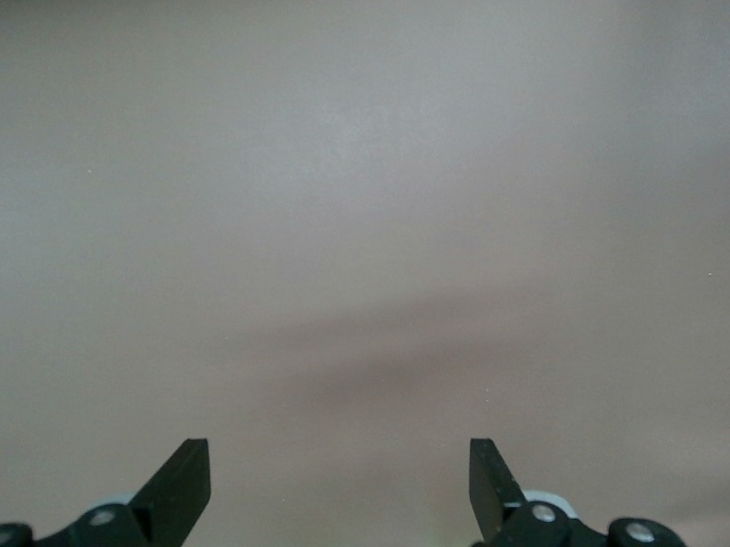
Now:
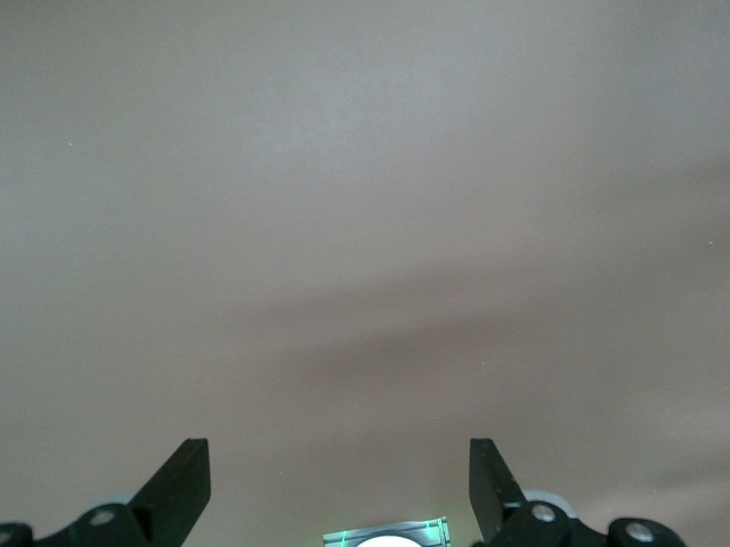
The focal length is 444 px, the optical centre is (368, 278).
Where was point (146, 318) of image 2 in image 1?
[155, 341]
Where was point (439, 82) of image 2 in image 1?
[446, 118]
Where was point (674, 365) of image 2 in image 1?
[677, 395]
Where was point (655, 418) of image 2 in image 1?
[659, 449]
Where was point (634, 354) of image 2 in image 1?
[637, 384]
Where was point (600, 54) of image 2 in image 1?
[599, 93]
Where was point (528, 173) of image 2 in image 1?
[531, 205]
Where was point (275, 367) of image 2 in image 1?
[281, 392]
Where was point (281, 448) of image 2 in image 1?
[284, 474]
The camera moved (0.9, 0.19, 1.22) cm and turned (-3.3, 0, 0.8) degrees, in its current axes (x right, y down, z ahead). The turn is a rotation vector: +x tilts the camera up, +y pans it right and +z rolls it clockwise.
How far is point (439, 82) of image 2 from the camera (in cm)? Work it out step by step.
Same point in image 1: (446, 118)
Lens distortion: small
Without the rotation = (446, 118) rotated by (3.3, 0, -0.8) degrees = (445, 87)
Disparity in x = 445 - 439 = 6 px, too small to triangulate
Depth by eye ≈ 54.3 cm
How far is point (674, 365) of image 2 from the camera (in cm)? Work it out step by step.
Same point in image 1: (677, 395)
Lens distortion: small
Without the rotation = (677, 395) rotated by (3.3, 0, -0.8) degrees = (674, 364)
Disparity in y = 364 - 365 = -1 px, too small to triangulate
Depth by eye ≈ 62.7 cm
